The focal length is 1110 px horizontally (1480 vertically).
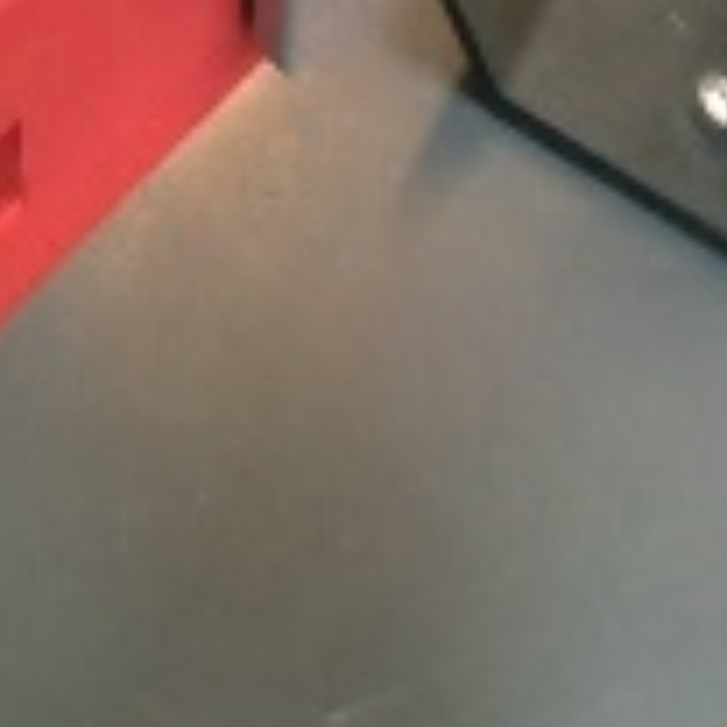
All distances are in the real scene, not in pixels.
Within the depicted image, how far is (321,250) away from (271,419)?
3.6 centimetres

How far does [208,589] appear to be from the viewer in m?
0.234

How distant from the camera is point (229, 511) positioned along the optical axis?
241 millimetres

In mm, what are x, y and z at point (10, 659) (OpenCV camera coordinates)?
(-72, 46, 225)

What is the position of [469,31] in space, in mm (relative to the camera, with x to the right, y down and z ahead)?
(25, -60, 269)

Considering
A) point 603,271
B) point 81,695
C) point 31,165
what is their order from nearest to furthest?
point 31,165
point 81,695
point 603,271

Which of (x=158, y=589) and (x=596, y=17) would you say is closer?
(x=158, y=589)

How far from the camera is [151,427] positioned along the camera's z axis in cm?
24.6

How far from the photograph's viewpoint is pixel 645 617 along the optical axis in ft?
0.788

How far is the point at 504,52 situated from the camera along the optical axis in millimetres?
278

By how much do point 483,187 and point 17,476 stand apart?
0.122 meters

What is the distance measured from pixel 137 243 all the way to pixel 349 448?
0.063 metres

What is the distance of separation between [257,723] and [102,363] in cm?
7.0

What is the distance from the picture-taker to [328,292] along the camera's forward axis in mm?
262

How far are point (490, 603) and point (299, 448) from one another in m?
0.046

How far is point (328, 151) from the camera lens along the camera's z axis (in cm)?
27.7

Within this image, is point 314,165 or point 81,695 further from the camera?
point 314,165

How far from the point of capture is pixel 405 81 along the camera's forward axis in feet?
0.939

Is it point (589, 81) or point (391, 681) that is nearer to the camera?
point (391, 681)

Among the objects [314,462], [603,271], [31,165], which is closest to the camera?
[31,165]

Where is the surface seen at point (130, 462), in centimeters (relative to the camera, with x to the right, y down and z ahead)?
(-5.1, 1.6, 24.3)

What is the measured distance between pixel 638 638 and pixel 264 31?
134 millimetres

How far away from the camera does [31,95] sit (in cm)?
11.8
